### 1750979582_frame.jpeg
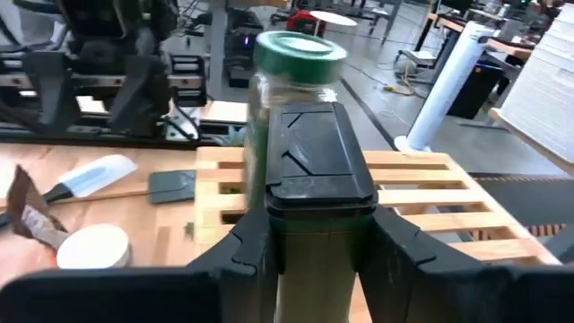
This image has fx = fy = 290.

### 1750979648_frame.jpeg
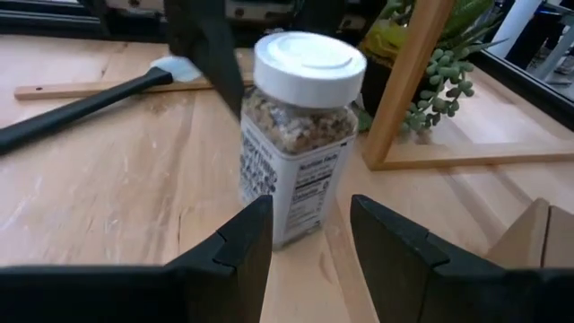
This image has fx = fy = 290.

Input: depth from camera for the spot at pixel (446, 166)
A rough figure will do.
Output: Around 24 centimeters.
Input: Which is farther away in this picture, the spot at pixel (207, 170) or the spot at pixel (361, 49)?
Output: The spot at pixel (361, 49).
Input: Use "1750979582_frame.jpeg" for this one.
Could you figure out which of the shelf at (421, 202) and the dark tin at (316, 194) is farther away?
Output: The shelf.
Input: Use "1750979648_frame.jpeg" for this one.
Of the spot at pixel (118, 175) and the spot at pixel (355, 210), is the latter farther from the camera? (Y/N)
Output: N.
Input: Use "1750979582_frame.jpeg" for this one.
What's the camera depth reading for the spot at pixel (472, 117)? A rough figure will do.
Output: Around 286 centimeters.
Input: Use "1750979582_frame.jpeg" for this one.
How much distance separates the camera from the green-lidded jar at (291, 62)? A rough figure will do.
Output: Around 13 centimeters.
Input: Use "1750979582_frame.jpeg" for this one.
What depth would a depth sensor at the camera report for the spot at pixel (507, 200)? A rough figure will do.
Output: Around 189 centimeters.
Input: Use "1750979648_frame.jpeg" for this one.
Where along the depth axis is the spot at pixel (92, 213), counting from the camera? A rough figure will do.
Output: Around 17 centimeters.
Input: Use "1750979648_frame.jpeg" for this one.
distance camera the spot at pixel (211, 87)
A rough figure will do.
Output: Around 29 centimeters.
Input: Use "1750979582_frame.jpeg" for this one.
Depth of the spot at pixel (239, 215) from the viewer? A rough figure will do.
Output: Around 18 centimeters.
